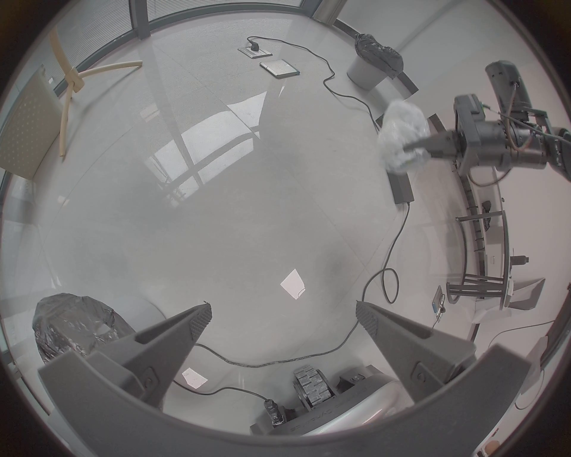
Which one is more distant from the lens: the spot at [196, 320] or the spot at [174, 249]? the spot at [174, 249]
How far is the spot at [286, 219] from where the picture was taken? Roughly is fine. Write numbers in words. thirty-nine centimetres
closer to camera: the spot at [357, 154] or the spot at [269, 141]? the spot at [269, 141]
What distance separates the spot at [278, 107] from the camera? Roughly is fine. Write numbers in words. forty-two centimetres
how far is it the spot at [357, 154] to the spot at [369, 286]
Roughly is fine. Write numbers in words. forty-seven centimetres
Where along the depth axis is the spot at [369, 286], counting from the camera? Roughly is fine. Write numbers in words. forty-six centimetres
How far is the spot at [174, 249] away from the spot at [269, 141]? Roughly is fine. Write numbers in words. thirty-seven centimetres
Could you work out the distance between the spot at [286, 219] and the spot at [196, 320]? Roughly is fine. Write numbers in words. thirty-three centimetres
